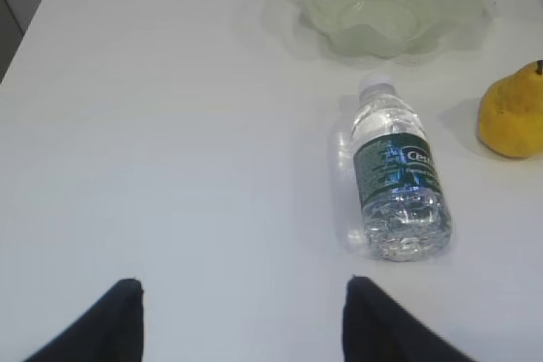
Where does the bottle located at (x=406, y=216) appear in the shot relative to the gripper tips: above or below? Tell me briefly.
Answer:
The bottle located at (x=406, y=216) appears above the gripper tips in the shot.
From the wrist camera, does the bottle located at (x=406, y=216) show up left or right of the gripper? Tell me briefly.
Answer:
Looks like right.
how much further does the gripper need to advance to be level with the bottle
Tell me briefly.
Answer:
Estimated 19.7 centimeters.
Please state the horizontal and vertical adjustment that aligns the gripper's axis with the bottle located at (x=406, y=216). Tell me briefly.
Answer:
Move the gripper 11.4 centimeters right and 6.3 centimeters down.
